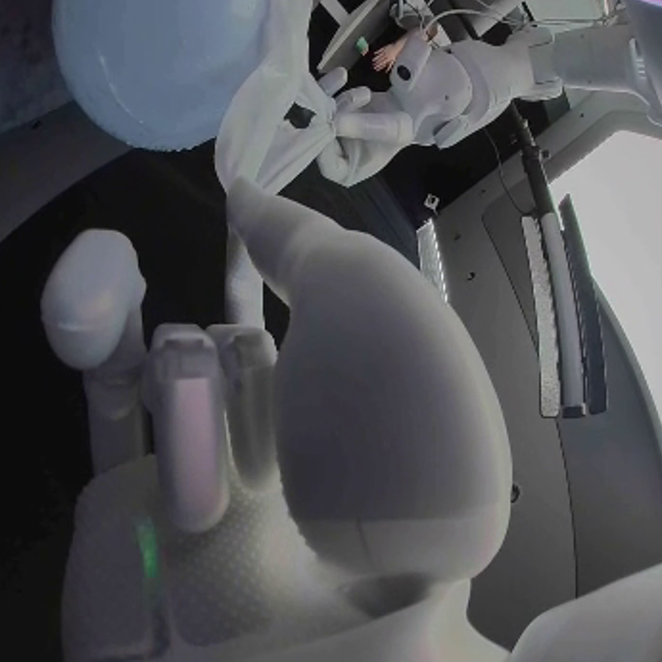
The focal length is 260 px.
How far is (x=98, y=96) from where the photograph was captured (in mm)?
92

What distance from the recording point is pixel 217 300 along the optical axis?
67.1cm

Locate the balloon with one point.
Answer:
[169, 2]

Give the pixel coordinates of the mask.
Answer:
(263, 110)

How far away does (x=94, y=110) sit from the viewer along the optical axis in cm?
9.9

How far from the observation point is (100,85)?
3.40 inches
